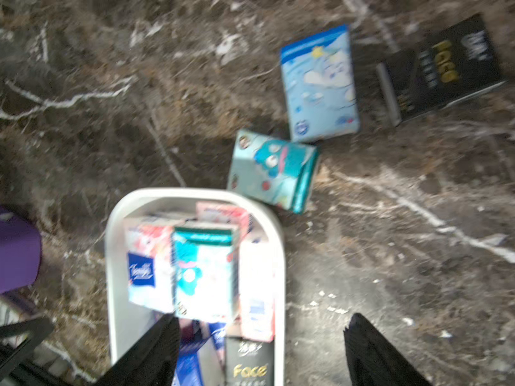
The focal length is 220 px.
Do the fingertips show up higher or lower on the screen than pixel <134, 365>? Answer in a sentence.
The fingertips are higher in the image.

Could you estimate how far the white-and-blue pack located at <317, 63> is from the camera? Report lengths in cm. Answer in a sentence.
The camera's distance to the white-and-blue pack located at <317, 63> comes out to 16.9 centimetres.

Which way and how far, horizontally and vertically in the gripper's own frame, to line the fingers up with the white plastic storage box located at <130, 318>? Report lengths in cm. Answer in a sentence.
The gripper should go 12.6 centimetres to the left and 10.4 centimetres down.

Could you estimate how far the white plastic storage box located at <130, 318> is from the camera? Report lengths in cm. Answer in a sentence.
The camera's distance to the white plastic storage box comes out to 21.0 centimetres.

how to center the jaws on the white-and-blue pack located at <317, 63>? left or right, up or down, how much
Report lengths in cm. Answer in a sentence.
The end effector points straight at the white-and-blue pack located at <317, 63> after shifting 4.4 centimetres to the right and 10.0 centimetres up.

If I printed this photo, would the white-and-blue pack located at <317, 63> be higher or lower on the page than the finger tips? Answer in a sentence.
The white-and-blue pack located at <317, 63> is higher in the photo.

